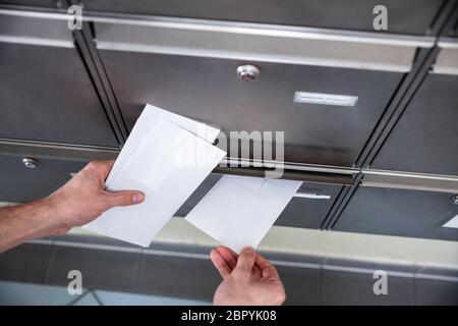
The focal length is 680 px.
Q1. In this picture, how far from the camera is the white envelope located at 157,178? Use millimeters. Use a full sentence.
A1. Seen from the camera, the white envelope located at 157,178 lies at a depth of 930 millimetres.

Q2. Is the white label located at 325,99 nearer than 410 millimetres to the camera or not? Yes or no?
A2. no

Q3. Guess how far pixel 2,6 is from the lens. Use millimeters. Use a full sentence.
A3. Relative to the camera, pixel 2,6 sits at a depth of 775 millimetres.

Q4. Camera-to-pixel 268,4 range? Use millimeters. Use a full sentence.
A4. The camera depth at pixel 268,4 is 775 millimetres.

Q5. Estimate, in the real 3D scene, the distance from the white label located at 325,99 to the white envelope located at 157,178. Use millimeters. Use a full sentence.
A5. The vector from the white label located at 325,99 to the white envelope located at 157,178 has a length of 259 millimetres.

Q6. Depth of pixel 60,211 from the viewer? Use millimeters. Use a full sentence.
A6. The z-distance from the camera to pixel 60,211 is 939 millimetres.

